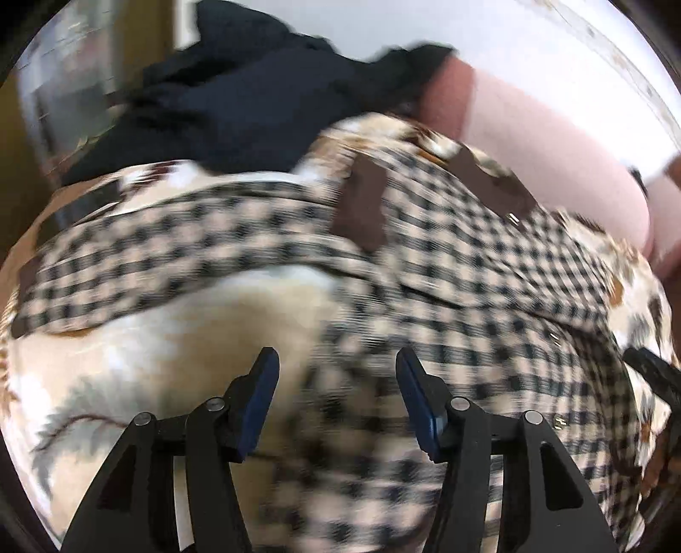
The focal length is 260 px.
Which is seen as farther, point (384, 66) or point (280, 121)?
point (384, 66)

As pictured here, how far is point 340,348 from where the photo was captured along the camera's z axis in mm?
151

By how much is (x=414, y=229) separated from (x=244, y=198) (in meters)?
0.143

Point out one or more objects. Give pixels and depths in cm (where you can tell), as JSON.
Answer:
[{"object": "dark garment", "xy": [256, 98], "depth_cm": 24.1}, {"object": "leaf-print blanket", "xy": [141, 362], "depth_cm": 13.8}, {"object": "checked shirt", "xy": [447, 272]}, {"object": "pink cushion", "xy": [549, 149]}]

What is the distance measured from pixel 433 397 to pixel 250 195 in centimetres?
19.3

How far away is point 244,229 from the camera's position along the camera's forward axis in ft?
0.601

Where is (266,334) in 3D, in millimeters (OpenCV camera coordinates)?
(-43, 31, 153)

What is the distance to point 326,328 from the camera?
157 millimetres

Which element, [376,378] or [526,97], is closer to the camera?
[376,378]

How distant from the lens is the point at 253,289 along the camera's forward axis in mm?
166

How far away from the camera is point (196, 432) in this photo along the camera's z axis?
0.197ft

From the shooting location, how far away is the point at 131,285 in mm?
165

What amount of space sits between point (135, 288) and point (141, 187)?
0.189m

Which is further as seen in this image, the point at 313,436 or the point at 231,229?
the point at 231,229

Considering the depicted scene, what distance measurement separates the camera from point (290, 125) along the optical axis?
27.3 centimetres

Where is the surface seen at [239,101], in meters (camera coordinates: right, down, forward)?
(-0.114, -0.213, 0.236)

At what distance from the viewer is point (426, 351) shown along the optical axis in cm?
15.7

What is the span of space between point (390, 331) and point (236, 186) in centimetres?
16.7
